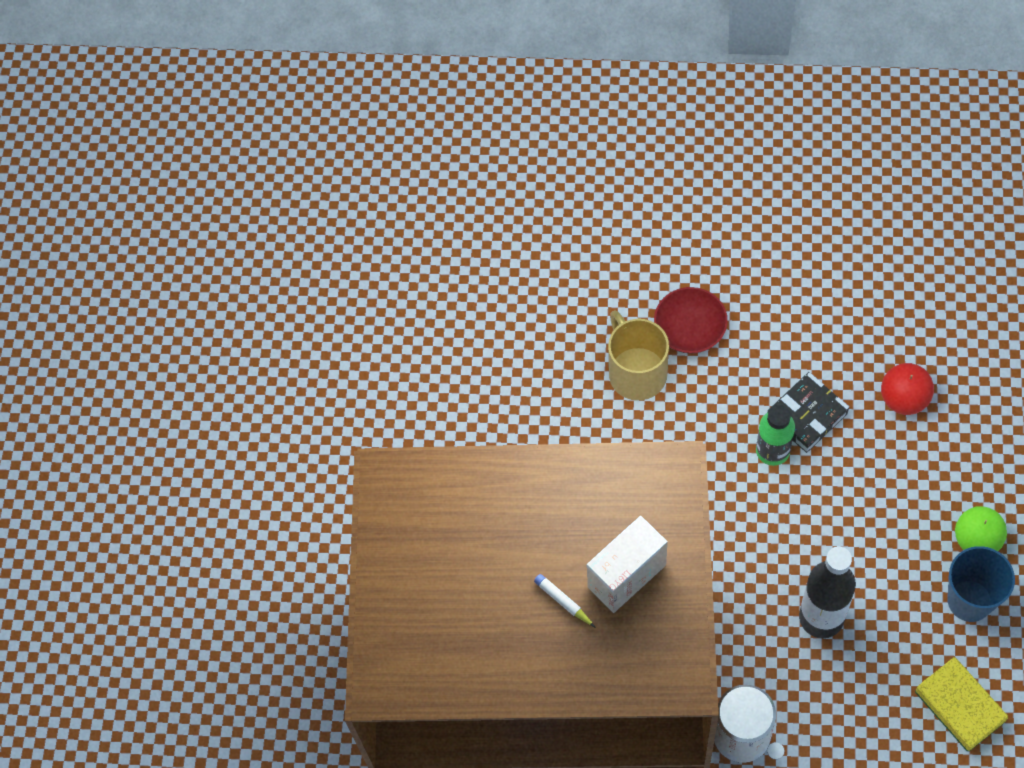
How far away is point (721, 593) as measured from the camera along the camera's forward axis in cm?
260.8

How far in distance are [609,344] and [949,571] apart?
544 mm

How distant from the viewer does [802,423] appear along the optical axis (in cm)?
267.5

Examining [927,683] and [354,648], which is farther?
[927,683]

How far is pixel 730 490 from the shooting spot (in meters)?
2.668

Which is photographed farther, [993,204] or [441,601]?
[993,204]

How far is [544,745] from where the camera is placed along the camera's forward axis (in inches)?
90.63

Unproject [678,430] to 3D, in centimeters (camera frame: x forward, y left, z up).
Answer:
(270.9, -23.1, -6.4)

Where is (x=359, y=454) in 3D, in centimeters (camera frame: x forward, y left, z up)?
(222.7, 17.4, -8.0)

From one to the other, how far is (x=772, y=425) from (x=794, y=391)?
12.9 centimetres

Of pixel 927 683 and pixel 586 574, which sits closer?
pixel 586 574

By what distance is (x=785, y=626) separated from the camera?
2584 mm

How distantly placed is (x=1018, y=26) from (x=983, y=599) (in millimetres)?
1502

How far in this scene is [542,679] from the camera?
2.106 metres

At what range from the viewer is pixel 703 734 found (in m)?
2.286

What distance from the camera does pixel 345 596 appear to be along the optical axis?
2633mm

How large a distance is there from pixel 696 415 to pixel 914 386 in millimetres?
300
